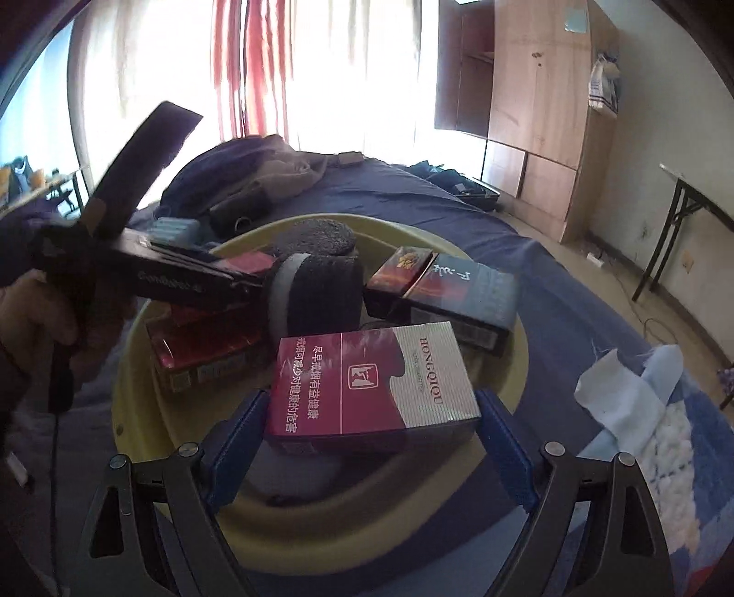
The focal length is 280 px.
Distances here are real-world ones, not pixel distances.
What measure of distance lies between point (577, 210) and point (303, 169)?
5.113 ft

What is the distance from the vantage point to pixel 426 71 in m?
1.369

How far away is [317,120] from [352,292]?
1745 millimetres

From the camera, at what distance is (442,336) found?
0.125 metres

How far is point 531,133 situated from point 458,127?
641 millimetres

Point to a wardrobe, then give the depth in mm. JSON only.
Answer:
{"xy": [537, 115], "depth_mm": 1091}

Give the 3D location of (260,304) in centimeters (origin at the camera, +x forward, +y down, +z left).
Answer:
(15.7, -0.3, 6.7)

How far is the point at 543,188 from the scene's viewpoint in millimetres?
1296

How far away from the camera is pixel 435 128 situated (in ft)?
5.364

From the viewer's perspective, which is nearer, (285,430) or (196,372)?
(285,430)

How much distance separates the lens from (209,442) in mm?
70

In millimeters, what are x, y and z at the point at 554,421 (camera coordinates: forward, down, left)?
(146, 73, -119)

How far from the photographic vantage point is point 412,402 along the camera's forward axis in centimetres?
10.2

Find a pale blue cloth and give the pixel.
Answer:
(642, 400)

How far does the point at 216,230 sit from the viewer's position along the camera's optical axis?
34.3cm

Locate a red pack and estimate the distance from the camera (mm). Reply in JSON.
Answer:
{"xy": [202, 354], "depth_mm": 144}

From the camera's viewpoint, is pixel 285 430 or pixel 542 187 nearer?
pixel 285 430

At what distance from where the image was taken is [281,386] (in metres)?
0.111

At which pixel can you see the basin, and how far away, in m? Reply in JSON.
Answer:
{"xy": [367, 533], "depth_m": 0.086}

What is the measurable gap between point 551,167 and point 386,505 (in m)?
1.706
